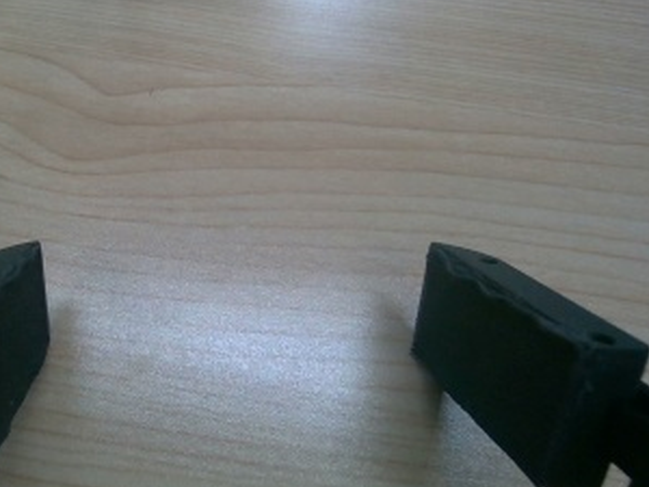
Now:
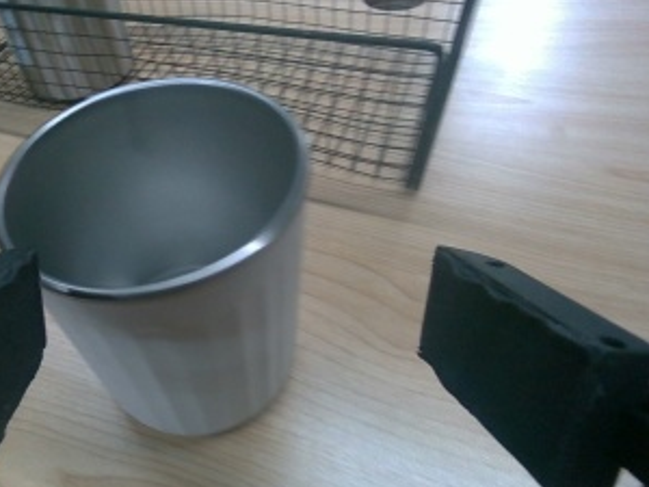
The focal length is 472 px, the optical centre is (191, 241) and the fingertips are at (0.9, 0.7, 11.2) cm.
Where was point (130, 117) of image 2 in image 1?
out of view
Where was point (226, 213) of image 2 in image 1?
out of view
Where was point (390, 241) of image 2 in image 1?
[85, 23]
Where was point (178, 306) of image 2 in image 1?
out of view
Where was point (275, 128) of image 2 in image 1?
out of view
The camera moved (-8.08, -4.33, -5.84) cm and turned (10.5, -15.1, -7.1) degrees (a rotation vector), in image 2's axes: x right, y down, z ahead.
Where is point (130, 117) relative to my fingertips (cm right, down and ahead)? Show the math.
Match in image 1: out of view, so can't triangulate
Depth ≈ 15.9 cm
Right of the camera = (x - centre x) * depth / focal length = (130 - 191) * 15.9 / 472 = -2.1 cm
Down from the camera = (y - centre y) * depth / focal length = (117 - 241) * 15.9 / 472 = -4.2 cm
From the fingertips = (right, down, depth) - fingertips = (-2.1, -4.2, 15.9) - (0.9, 0.7, 11.2) = (-3.0, -4.9, 4.7) cm
If I closed now, would that point be between the fingertips? no
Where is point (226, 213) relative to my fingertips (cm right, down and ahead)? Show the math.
Match in image 1: out of view, so can't triangulate
Depth ≈ 17.9 cm
Right of the camera = (x - centre x) * depth / focal length = (226 - 191) * 17.9 / 472 = 1.3 cm
Down from the camera = (y - centre y) * depth / focal length = (213 - 241) * 17.9 / 472 = -1.1 cm
From the fingertips = (right, down, depth) - fingertips = (1.3, -1.1, 17.9) - (0.9, 0.7, 11.2) = (0.4, -1.8, 6.7) cm
If I closed now, would that point be between the fingertips? no
